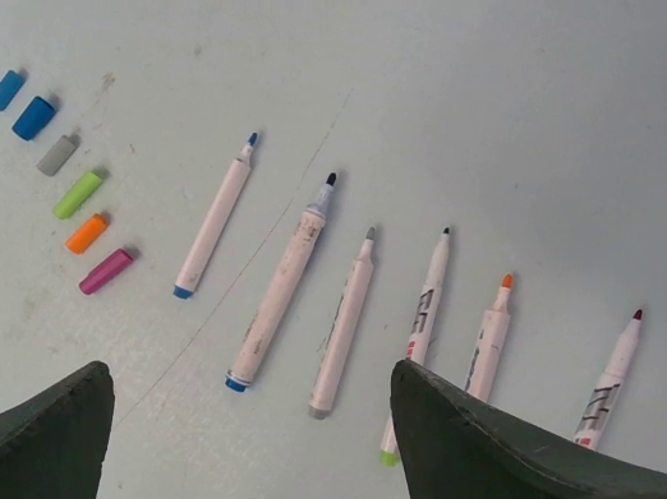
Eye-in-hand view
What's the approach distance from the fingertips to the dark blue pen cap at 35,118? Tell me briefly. Estimated 277mm.
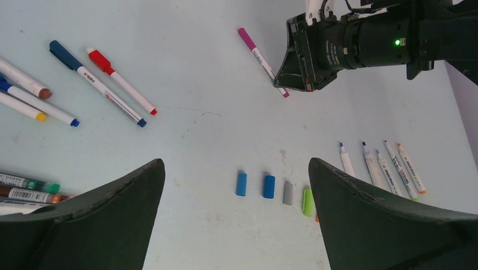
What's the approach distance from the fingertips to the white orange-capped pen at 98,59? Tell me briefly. Estimated 179mm.
